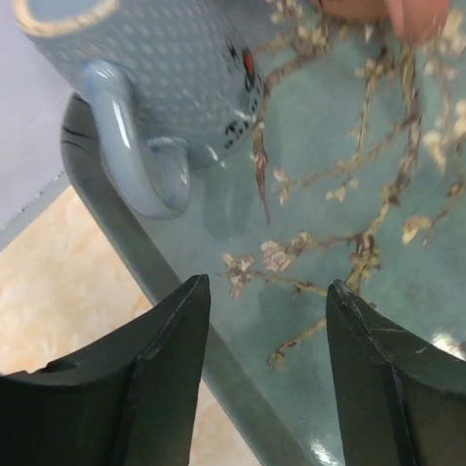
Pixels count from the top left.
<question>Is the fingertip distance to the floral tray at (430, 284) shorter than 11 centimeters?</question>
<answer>Yes.</answer>
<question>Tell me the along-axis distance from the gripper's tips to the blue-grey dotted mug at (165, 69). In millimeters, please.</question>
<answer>49</answer>
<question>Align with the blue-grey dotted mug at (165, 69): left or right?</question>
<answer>left</answer>
